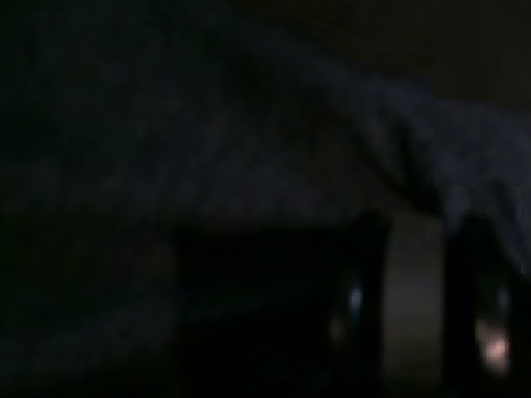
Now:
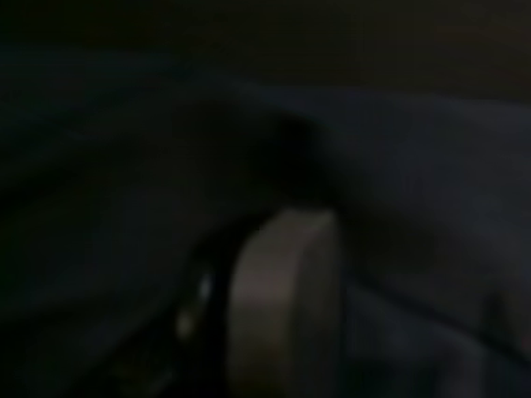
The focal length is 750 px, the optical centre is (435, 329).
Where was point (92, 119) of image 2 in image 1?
[288, 124]
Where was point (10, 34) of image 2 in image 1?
out of view
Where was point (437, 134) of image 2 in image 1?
out of view
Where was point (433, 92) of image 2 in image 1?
out of view
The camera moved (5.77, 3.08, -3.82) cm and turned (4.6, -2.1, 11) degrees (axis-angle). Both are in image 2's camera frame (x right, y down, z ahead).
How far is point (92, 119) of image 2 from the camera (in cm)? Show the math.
Match in image 1: (288, 124)
Lens distortion: small
Corrected for the turn = (288, 124) rotated by (-4.6, 2.1, -11) degrees = (289, 217)
Parallax in x = 289 - 92 = 197 px
Pixels from centre = 289 - 435 = -146 px
Depth = (focal length * move right - pixels from centre * move ahead) / parallax = (750 * 5.77 - (-146) * (-3.82)) / 197 = (4327.5 - 557.72) / 197 = 3769.78 / 197 = 19.1 cm
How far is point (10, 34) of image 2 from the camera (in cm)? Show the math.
Match in image 1: out of view, so can't triangulate
Depth by eye ~ 19.1 cm
